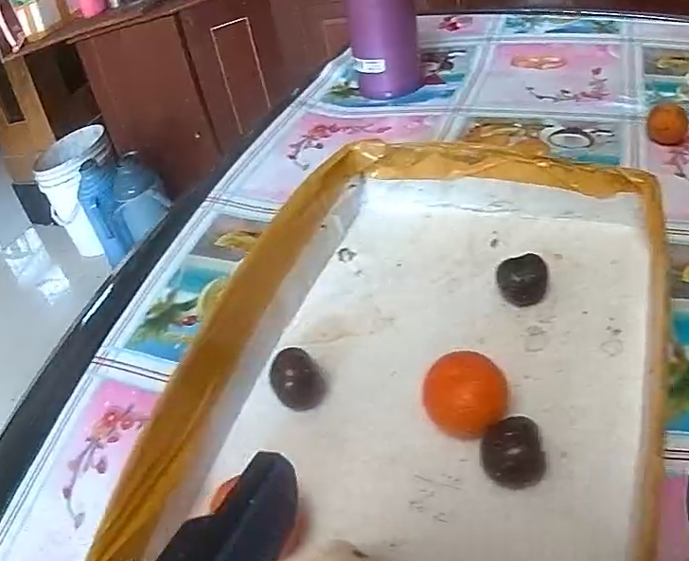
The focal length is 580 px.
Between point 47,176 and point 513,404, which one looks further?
point 47,176

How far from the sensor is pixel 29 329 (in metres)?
1.775

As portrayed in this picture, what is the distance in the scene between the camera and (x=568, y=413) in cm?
22.8

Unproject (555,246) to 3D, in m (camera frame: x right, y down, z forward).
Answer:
(0.116, -0.019, 0.306)

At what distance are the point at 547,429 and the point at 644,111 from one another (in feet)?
1.023

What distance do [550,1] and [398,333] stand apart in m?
1.172

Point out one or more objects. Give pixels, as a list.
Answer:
- yellow-rimmed tray (650, 312)

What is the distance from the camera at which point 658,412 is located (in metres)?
0.178

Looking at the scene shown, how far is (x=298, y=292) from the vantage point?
1.027 ft

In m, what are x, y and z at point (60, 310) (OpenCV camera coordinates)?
(-0.970, 0.088, 1.793)

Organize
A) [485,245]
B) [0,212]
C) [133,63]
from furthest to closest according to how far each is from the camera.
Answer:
[0,212] → [133,63] → [485,245]

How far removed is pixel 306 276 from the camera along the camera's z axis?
1.049 feet

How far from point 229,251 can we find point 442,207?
14.0 centimetres

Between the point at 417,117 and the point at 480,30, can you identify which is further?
the point at 480,30

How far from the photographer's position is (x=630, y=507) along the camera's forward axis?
0.618 feet

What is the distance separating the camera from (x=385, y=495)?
223mm

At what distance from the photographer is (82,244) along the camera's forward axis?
187.5cm

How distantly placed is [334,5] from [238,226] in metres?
1.141
